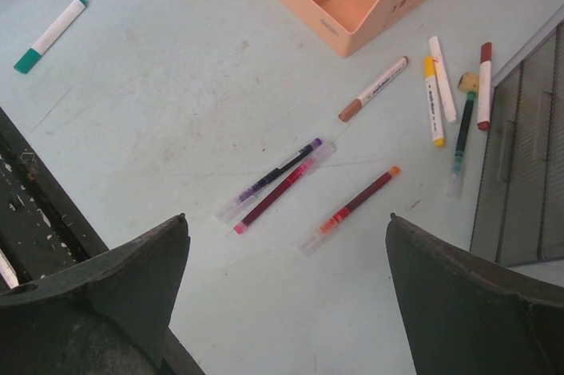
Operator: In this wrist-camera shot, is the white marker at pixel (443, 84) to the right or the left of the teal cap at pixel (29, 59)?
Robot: right
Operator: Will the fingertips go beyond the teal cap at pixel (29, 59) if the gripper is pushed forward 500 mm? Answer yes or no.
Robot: yes
